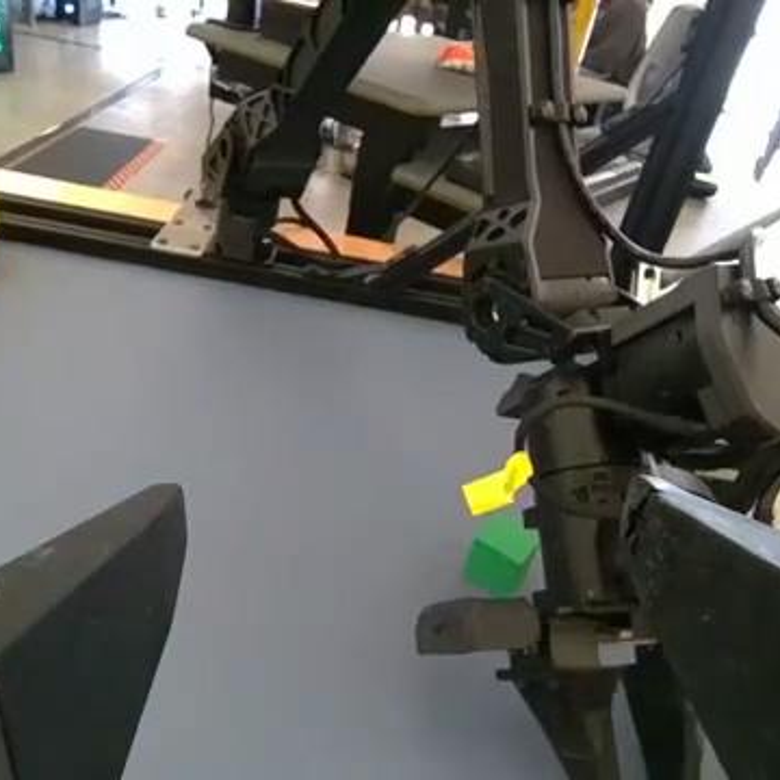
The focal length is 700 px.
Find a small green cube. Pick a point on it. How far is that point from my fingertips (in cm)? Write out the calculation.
Where the fingertips would meet: at (404, 519), depth ≈ 11.0 cm
Small green cube: at (503, 549), depth ≈ 38.8 cm
Ahead = object depth - fingertip depth = 38.8 - 11.0 = 27.8 cm
Right of the fingertips ≈ 8.1 cm
Down from the fingertips ≈ 6.5 cm
Distance = √(ahead² + right² + down²) = √(27.8² + 8.1² + 6.5²) = 29.7 cm
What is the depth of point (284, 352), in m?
0.577
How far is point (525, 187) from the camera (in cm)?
34.9
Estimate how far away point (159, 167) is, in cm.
338.4
